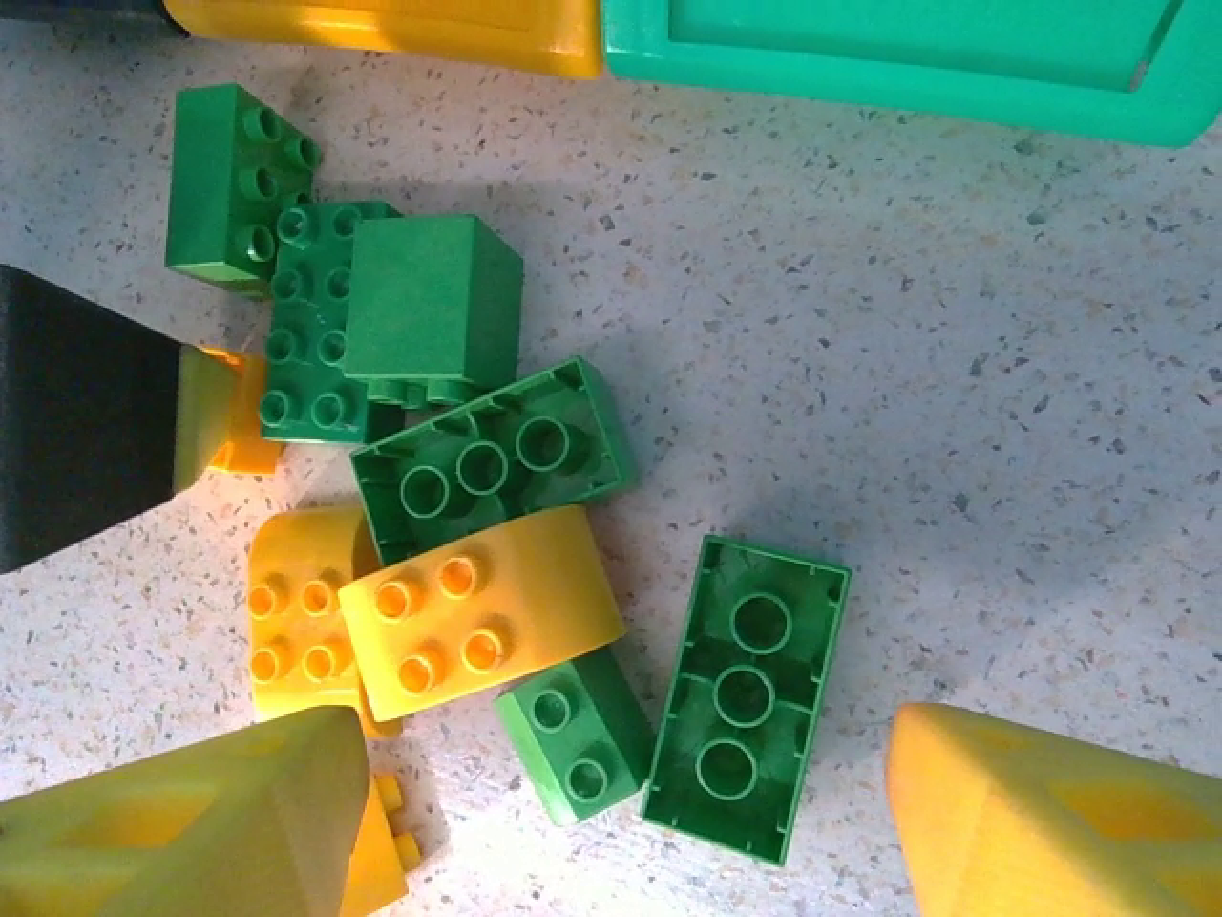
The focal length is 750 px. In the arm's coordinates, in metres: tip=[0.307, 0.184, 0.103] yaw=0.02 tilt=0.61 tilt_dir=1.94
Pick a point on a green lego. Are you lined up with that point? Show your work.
Green lego: at (736, 736)
Spot straight below the gripper: (701, 659)
Gap right in the picture ≈ 0.007 m
Gap up in the picture ≈ -0.016 m
Picture right, in the arm's axes = (cos(yaw), sin(yaw)) = (cos(0.02), sin(0.02)) = (1.000, 0.020)
Picture up, in the arm's axes = (-sin(yaw), cos(yaw)) = (-0.020, 1.000)
Move = gap right · picture right + gap up · picture up = 0.007 · (1.000, 0.020) + (-0.016) · (-0.020, 1.000) = (0.007, -0.016) m
Target = tip + move = (0.307, 0.184) + (0.007, -0.016) = (0.314, 0.168) m
Distance to move = √(0.007² + (-0.016)²) = 0.017 m
Lined up (within 0.02 m)? 0.017 < 0.02, so yes
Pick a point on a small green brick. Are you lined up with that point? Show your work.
Small green brick: at (579, 730)
Spot straight below the gripper: (701, 659)
Gap right in the picture ≈ -0.025 m
Gap up in the picture ≈ -0.014 m
Picture right, in the arm's axes = (cos(yaw), sin(yaw)) = (cos(0.02), sin(0.02)) = (1.000, 0.020)
Picture up, in the arm's axes = (-sin(yaw), cos(yaw)) = (-0.020, 1.000)
Move = gap right · picture right + gap up · picture up = -0.025 · (1.000, 0.020) + (-0.014) · (-0.020, 1.000) = (-0.025, -0.015) m
Target = tip + move = (0.307, 0.184) + (-0.025, -0.015) = (0.282, 0.169) m
Distance to move = √((-0.025)² + (-0.015)²) = 0.029 m
Lined up (within 0.02 m)? 0.029 ≥ 0.02, so no
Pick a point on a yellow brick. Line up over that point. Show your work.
Yellow brick: at (489, 610)
Spot straight below the gripper: (701, 659)
Gap right in the picture ≈ -0.042 m
Gap up in the picture ≈ 0.012 m
Picture right, in the arm's axes = (cos(yaw), sin(yaw)) = (cos(0.02), sin(0.02)) = (1.000, 0.020)
Picture up, in the arm's axes = (-sin(yaw), cos(yaw)) = (-0.020, 1.000)
Move = gap right · picture right + gap up · picture up = -0.042 · (1.000, 0.020) + 0.012 · (-0.020, 1.000) = (-0.042, 0.011) m
Target = tip + move = (0.307, 0.184) + (-0.042, 0.011) = (0.265, 0.195) m
Distance to move = √((-0.042)² + 0.011²) = 0.043 m
Lined up before the move (within 0.02 m)? 0.043 ≥ 0.02, so no
